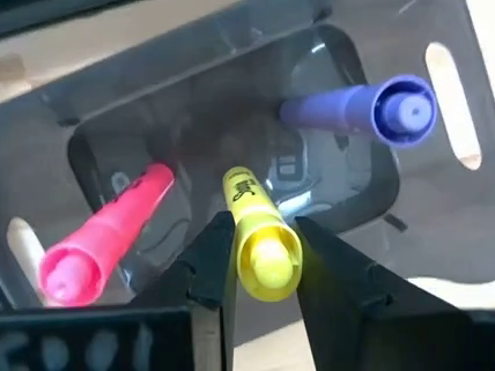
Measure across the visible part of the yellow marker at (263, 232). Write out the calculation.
Physical span ≈ 1.4 cm
Edges: (236, 237), (290, 228)
Span in pixels = sqrt((290 - 236)^2 + (237 - 228)^2) = 55 px
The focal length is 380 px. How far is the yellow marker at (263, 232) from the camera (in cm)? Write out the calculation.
Depth = focal length * physical span / span in pixels = 380 * 1.4 / 55 = 9.7 cm
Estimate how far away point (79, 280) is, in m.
0.097
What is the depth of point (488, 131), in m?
0.145
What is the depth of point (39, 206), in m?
0.212
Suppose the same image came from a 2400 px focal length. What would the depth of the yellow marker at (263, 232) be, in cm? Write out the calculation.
Depth = focal length * physical span / span in pixels = 2400 * 1.4 / 55 = 61.1 cm
